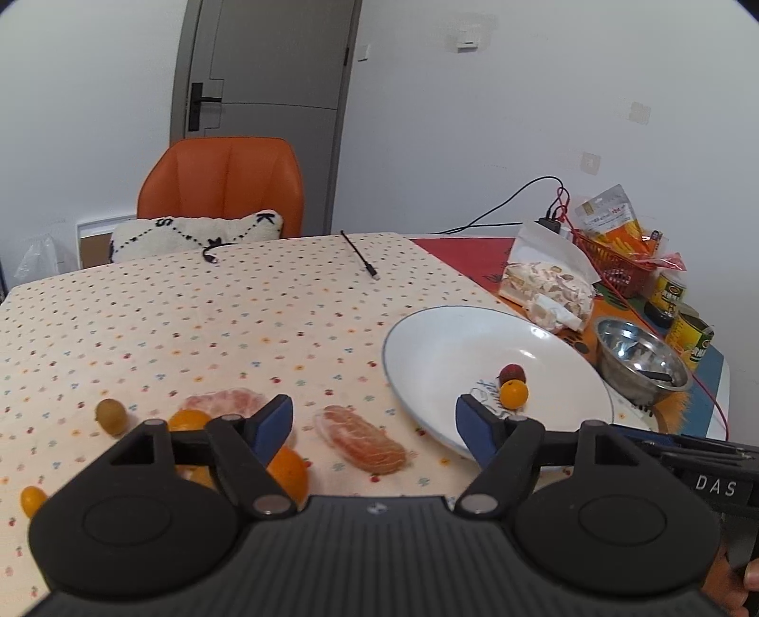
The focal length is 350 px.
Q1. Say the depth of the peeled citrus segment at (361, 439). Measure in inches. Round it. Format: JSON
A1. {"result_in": 9}

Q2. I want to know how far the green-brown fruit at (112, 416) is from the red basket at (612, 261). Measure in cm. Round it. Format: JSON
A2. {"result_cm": 85}

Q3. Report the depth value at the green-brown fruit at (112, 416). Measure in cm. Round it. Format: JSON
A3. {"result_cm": 19}

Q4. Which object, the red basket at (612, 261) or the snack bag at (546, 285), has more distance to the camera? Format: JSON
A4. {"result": "red basket"}

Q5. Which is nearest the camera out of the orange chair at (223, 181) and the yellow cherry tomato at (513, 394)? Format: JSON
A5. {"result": "yellow cherry tomato"}

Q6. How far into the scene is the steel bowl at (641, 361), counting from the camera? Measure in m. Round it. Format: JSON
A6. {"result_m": 0.36}

